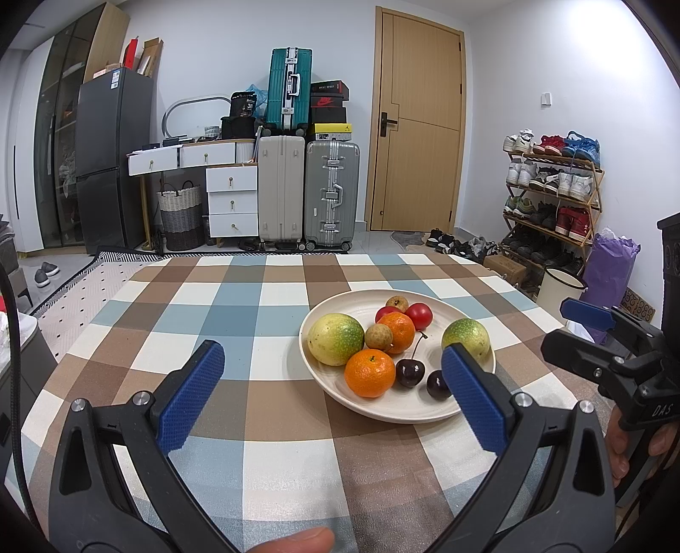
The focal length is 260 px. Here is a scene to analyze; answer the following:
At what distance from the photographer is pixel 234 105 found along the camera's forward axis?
5.225 feet

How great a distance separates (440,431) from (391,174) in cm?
249.0

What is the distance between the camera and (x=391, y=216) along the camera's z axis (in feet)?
8.425

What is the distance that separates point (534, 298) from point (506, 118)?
1620mm

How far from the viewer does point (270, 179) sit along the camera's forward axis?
5.867ft

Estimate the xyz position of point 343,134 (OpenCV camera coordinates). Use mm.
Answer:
(81, -1014, 1825)

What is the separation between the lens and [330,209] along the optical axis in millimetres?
1893

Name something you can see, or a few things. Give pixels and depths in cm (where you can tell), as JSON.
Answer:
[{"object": "shoe rack", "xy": [553, 192]}, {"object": "cream plate", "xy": [408, 411], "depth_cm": 21.3}, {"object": "checked table", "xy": [238, 315], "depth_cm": 35.3}]

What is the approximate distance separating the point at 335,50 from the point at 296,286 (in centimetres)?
249.9

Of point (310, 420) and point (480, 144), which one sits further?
point (480, 144)

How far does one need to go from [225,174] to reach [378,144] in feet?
4.632

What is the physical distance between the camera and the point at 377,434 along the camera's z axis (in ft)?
0.640

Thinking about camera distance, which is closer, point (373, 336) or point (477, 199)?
point (373, 336)

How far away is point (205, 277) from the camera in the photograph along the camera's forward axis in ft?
1.479

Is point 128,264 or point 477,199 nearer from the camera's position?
point 128,264

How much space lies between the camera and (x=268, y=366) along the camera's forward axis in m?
0.268

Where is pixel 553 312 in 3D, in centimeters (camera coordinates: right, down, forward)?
(118.5, 24.3, 101.4)

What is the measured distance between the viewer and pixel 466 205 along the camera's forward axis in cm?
253.2
